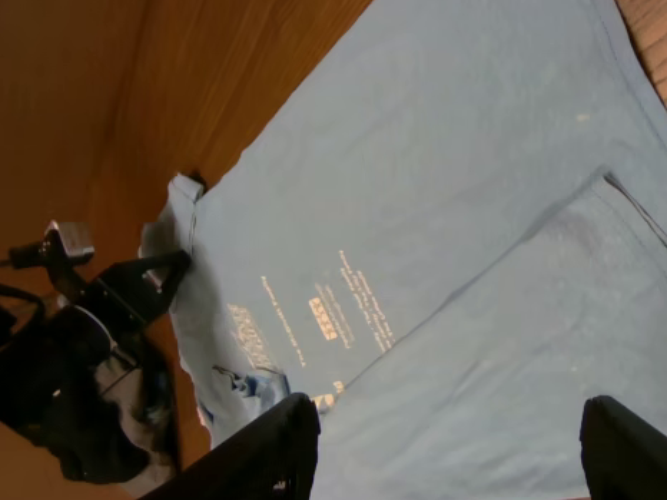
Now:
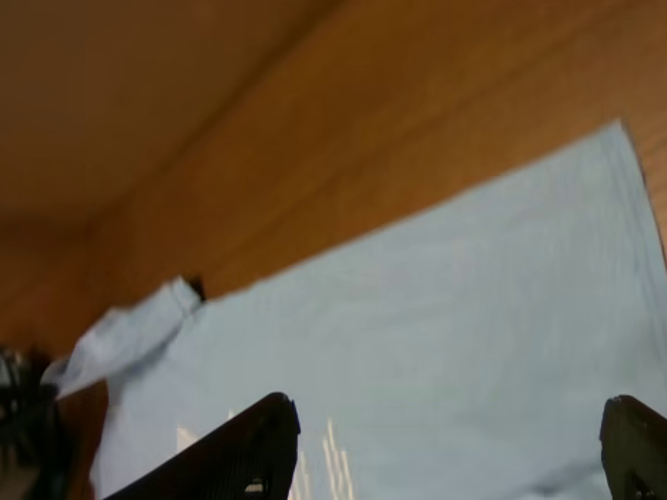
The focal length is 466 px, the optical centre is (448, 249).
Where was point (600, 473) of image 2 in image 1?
[576, 202]
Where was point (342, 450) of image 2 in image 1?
[358, 270]
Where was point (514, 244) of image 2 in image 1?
[450, 10]
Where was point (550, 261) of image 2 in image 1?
[487, 13]
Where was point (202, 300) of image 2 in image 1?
[205, 188]
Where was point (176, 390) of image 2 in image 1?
[215, 274]
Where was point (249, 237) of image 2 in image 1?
[221, 112]
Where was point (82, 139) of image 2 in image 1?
[34, 64]
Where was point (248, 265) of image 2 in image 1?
[230, 139]
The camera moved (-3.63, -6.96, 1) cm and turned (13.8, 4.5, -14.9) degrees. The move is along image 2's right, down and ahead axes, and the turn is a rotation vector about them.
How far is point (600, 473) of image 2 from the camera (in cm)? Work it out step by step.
Same point in image 1: (576, 202)
Lens distortion: small
With the camera's turn undone = (576, 202) rotated by (-13.8, -4.5, 14.9) degrees = (532, 343)
Disparity in y = 343 − 473 = -130 px
Pixels from centre = 343 − 249 = 94 px
Depth = (focal length × move down − pixels from centre × move ahead) / disparity = (466 × (-6.96) − 94 × 1) / (-130) = (-3243.36 − 94) / (-130) = -3337.36 / (-130) = 25.7 cm
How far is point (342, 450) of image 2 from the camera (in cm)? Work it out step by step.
Same point in image 1: (358, 270)
Lens distortion: small
With the camera's turn undone = (358, 270) rotated by (-13.8, -4.5, 14.9) degrees = (298, 356)
Disparity in y = 356 − 450 = -94 px
Pixels from centre = 356 − 249 = 107 px
Depth = (focal length × move down − pixels from centre × move ahead) / disparity = (466 × (-6.96) − 107 × 1) / (-94) = (-3243.36 − 107) / (-94) = -3350.36 / (-94) = 35.6 cm
